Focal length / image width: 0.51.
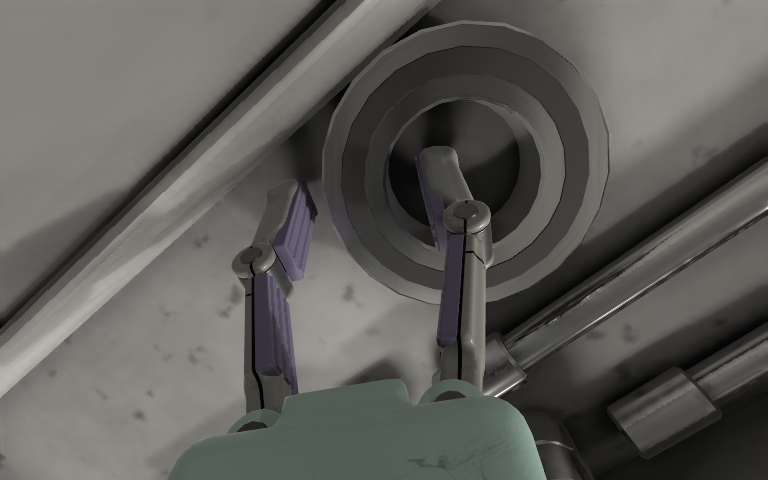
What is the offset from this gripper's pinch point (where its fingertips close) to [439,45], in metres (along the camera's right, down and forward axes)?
(0.022, -0.044, -0.015)

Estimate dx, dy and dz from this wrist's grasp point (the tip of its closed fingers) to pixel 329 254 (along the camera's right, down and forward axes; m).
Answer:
(-0.016, 0.016, 0.034)

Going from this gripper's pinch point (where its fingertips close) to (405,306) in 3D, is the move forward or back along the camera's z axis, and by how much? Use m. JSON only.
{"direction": "forward", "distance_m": 0.041}

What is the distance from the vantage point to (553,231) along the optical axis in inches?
5.11

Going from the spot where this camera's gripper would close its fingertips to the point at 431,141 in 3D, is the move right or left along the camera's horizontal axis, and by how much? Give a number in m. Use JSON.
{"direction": "right", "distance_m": 0.024}

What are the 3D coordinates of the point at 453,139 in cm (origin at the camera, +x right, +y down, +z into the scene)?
(2.5, -3.7, 14.6)

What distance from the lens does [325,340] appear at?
0.18 m

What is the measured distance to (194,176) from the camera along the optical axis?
0.280 ft

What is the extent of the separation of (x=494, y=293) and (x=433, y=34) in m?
0.08

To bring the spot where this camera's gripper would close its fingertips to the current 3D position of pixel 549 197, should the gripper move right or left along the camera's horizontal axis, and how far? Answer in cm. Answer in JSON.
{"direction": "right", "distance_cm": 5.9}

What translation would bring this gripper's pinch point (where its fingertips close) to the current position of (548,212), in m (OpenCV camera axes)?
(0.059, 0.002, -0.001)

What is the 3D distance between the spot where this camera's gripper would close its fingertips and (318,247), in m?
0.04

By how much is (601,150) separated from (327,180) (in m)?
0.08

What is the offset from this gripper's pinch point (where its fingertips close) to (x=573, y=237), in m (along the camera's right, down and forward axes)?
(0.068, 0.010, 0.002)

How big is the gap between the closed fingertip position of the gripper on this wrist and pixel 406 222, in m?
0.02

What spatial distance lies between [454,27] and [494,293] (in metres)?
0.08

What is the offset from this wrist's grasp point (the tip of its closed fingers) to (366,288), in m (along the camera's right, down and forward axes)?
(-0.001, 0.031, 0.039)

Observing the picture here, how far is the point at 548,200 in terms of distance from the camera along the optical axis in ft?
0.42

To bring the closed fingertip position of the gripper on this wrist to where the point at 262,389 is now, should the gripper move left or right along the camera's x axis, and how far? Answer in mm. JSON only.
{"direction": "left", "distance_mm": 18}

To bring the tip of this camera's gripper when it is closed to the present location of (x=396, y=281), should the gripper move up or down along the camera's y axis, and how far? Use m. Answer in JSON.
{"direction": "down", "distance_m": 0.025}
